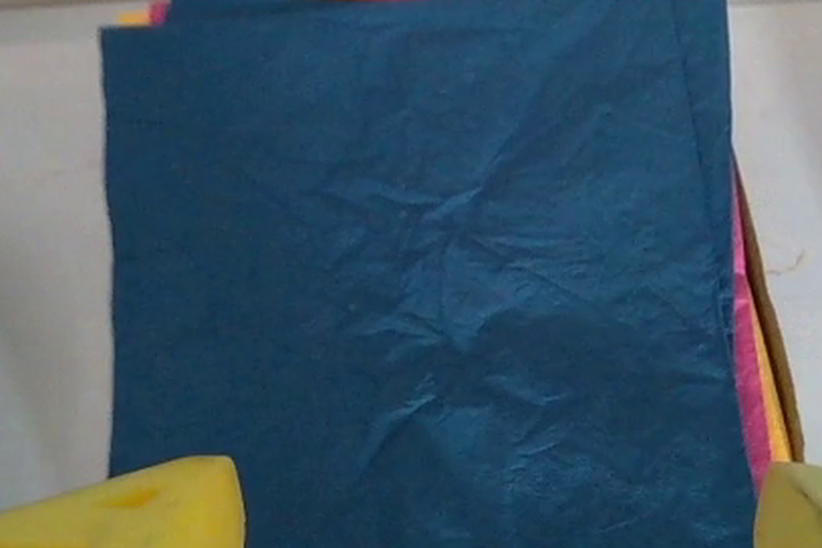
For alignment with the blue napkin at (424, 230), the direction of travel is left.
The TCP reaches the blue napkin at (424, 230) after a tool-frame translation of 2.4 cm left, 4.9 cm down and 16.0 cm forward.
